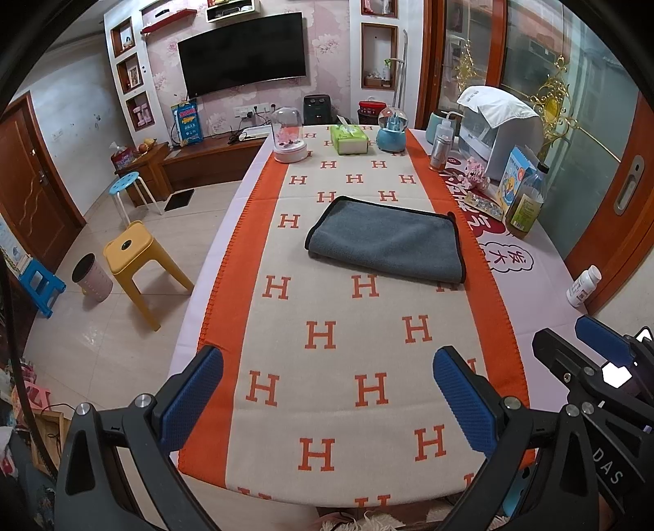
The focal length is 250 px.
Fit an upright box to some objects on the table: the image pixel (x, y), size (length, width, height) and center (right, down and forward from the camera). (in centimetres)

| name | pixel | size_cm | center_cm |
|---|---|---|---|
| gray folded towel | [406, 242] | [28.4, 18.6, 3.1] | [12.3, -6.2, 47.6] |

